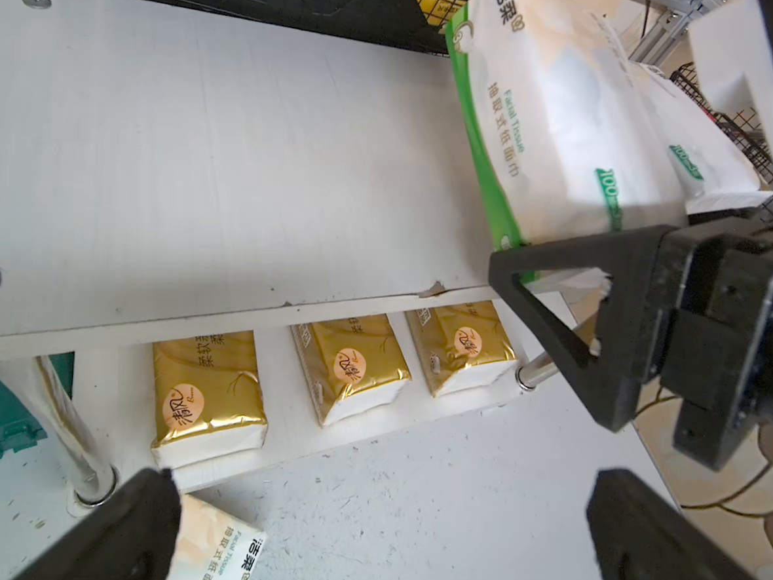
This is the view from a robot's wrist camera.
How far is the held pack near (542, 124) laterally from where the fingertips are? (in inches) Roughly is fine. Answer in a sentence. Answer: The left/right gap between the gripper fingers and the held pack measures 3 inches right.
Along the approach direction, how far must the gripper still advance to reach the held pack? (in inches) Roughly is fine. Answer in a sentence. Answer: Along the gripper's pointing direction, the held pack lies ahead of the fingertips by 5 inches.
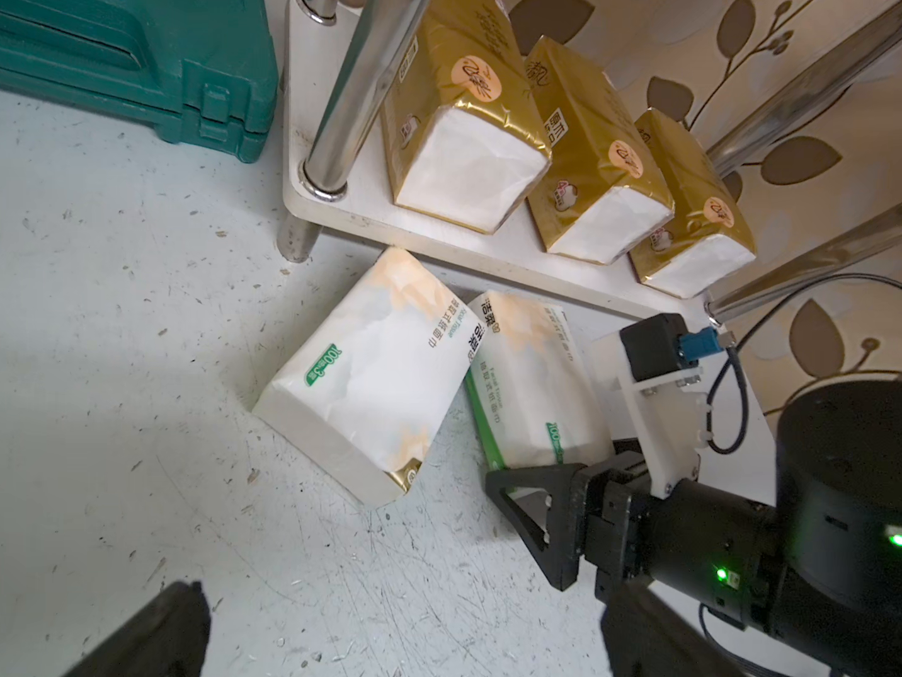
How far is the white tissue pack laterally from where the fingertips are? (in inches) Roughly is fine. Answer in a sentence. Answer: The left/right gap between the gripper fingers and the white tissue pack measures 3 inches right.
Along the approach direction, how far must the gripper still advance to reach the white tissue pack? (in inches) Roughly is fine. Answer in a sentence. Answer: Along the gripper's pointing direction, the white tissue pack lies ahead of the fingertips by 8 inches.
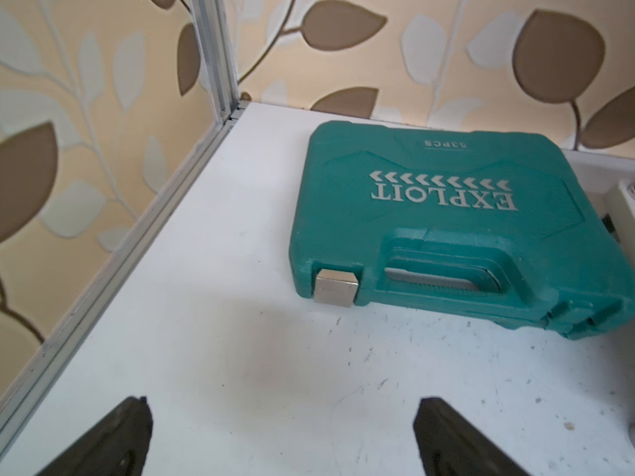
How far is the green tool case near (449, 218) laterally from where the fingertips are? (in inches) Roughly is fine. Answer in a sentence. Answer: The left/right gap between the gripper fingers and the green tool case measures 5 inches right.
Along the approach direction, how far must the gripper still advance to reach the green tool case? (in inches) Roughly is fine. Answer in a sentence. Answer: Along the gripper's pointing direction, the green tool case lies ahead of the fingertips by 6 inches.
